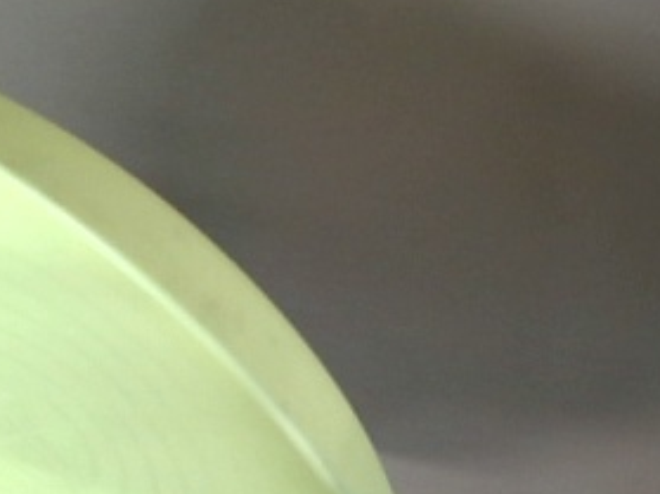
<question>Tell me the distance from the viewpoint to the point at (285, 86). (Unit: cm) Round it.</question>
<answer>28 cm.</answer>
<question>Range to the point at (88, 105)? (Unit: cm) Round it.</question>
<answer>32 cm.</answer>
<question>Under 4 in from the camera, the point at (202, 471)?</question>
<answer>Nope.</answer>
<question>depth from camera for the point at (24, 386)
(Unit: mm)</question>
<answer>179 mm.</answer>
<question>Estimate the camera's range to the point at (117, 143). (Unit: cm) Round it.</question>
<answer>32 cm.</answer>
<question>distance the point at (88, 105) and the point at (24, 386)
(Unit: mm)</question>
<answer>155 mm.</answer>
